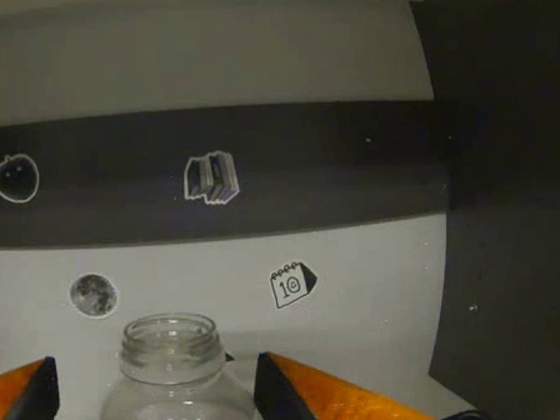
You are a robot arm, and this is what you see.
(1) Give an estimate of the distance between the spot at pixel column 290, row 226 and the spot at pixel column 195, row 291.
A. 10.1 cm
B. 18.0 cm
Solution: A.
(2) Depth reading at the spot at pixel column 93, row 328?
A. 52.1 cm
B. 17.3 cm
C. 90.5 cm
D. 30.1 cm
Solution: D.
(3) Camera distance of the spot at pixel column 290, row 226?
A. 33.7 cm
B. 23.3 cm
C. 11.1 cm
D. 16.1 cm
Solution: A.
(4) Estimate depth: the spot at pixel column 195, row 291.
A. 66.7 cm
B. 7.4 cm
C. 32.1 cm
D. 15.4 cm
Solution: C.
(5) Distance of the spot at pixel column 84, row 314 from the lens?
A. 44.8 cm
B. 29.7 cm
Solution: B.
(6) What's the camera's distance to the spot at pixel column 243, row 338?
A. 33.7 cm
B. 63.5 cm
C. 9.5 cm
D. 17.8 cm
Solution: A.
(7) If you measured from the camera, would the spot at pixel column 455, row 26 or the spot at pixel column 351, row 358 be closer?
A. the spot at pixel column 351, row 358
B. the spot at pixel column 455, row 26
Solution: B.
